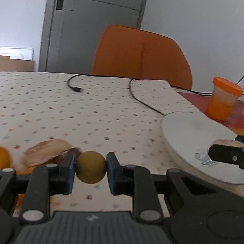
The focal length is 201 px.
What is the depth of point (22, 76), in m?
0.493
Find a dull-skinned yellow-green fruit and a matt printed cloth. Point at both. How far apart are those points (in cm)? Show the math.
Dull-skinned yellow-green fruit: pixel (91, 167), depth ≈ 13.3 cm
Matt printed cloth: pixel (29, 105), depth ≈ 37.1 cm
Offset in the image plane ≈ 12.9 cm
Depth offset = 37.1 - 13.3 = 23.8 cm
Straight-line distance = sqrt(offset in the image plane^2 + depth offset^2) = sqrt(12.9^2 + 23.8^2) = 27.1 cm
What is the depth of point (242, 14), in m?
0.736
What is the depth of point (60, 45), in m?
1.642
